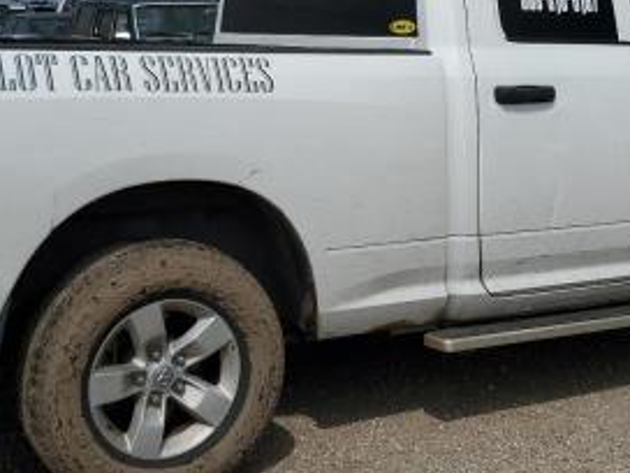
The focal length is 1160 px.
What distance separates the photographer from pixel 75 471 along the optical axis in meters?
3.56

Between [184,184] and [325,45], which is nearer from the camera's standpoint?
[184,184]

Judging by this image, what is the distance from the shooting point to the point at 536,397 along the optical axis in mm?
4752

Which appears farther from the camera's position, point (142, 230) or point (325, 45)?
point (325, 45)

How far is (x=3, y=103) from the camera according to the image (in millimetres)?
3273

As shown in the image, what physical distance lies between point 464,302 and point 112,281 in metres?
1.33

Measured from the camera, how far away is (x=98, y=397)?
141 inches

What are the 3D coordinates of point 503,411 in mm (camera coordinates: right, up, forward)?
(747, -691, 4595)

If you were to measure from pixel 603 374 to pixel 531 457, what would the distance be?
3.36 ft

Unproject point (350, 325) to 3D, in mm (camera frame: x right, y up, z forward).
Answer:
(126, -311, 4056)

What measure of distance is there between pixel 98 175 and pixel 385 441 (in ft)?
5.14

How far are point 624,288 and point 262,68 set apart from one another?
176cm

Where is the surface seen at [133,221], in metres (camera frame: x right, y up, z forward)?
(-0.58, 0.05, 3.73)

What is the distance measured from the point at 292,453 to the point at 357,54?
1448mm

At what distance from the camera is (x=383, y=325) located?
410 cm

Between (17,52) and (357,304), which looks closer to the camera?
(17,52)

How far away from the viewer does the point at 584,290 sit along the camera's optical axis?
4.41 metres

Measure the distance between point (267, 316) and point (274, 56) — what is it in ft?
2.76

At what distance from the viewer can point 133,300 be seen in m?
3.55

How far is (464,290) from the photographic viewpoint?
4.15 metres

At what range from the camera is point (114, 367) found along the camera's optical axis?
142 inches
